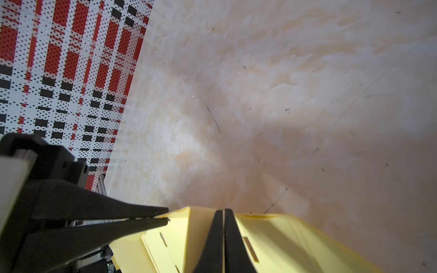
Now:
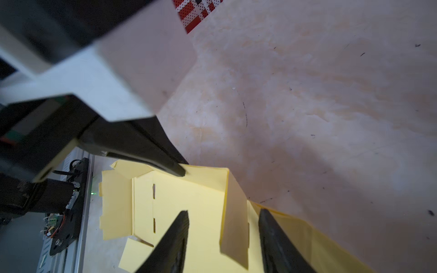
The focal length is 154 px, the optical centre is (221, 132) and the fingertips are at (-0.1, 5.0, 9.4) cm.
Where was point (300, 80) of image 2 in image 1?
[250, 51]
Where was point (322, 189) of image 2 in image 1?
[321, 172]
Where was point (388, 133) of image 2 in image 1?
[372, 62]
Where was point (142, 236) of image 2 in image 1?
out of view
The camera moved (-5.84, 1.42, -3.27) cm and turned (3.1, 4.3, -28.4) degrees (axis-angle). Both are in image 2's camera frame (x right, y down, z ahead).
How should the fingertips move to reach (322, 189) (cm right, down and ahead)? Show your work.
In image 1: (321, 172)
Lens distortion: small
Corrected for the turn = (321, 172) rotated by (-3.1, -4.3, 28.4) degrees = (276, 219)
Shift in x = 276 − 322 = -46 px
Pixels from centre = 276 − 221 = 55 px
Depth = (focal length × move right − pixels from centre × move ahead) ÷ shift = (154 × (-5.84) − 55 × (-3.27)) ÷ (-46) = (-899.36 − (-179.85)) ÷ (-46) = -719.51 ÷ (-46) = 15.6 cm
Right of the camera ≈ 10.2 cm
Down from the camera ≈ 5.4 cm
From the fingertips = (right, down, depth) − fingertips = (10.2, 5.4, 15.6) − (-0.1, 5.0, 9.4) = (10.3, 0.4, 6.2) cm
Would the fingertips close on that exact spot? no
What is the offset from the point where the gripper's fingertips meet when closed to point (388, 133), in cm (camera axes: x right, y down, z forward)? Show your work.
In image 1: (372, 62)
Lens distortion: small
Corrected for the turn = (372, 62) rotated by (-3.1, -4.3, 28.4) degrees = (361, 146)
Shift in x = 361 − 388 = -27 px
Pixels from centre = 361 − 221 = 140 px
Depth = (focal length × move right − pixels from centre × move ahead) ÷ shift = (154 × (-5.84) − 140 × (-3.27)) ÷ (-27) = (-899.36 − (-457.8)) ÷ (-27) = -441.56 ÷ (-27) = 16.4 cm
Right of the camera ≈ 17.9 cm
Down from the camera ≈ 0.0 cm
From the fingertips = (right, down, depth) − fingertips = (17.9, 0.0, 16.4) − (-0.1, 5.0, 9.4) = (18.0, -5.0, 7.0) cm
Would the fingertips close on that exact spot? no
